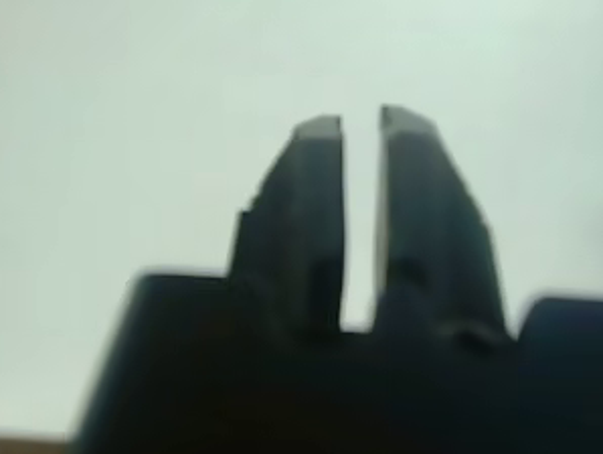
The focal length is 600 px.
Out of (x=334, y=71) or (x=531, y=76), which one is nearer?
(x=531, y=76)

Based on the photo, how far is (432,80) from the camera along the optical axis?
22.6 centimetres

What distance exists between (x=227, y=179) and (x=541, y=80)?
0.172m

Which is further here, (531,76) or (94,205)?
(94,205)

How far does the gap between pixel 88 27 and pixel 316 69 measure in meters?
0.207

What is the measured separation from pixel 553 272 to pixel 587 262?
0.042ft

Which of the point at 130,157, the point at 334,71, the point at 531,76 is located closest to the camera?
the point at 531,76

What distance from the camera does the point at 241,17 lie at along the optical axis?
29.7 centimetres

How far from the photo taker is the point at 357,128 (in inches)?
9.96

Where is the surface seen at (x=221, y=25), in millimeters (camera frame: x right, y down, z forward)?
(-42, -105, 308)

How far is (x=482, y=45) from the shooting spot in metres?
0.210

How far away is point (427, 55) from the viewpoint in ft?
0.742

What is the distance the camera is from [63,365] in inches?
18.19

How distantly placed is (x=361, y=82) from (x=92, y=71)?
22.4 cm

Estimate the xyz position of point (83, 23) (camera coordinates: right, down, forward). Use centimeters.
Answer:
(-14.4, -13.5, 40.1)

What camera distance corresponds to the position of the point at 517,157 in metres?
0.206

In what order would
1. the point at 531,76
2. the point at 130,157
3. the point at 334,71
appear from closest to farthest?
the point at 531,76, the point at 334,71, the point at 130,157

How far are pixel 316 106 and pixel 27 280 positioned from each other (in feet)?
1.078

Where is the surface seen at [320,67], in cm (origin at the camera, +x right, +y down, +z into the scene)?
(0.8, -7.2, 26.5)

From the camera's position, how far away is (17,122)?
1.581 feet

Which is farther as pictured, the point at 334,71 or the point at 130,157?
the point at 130,157

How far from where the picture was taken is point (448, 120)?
22.3cm

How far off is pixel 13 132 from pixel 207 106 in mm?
241
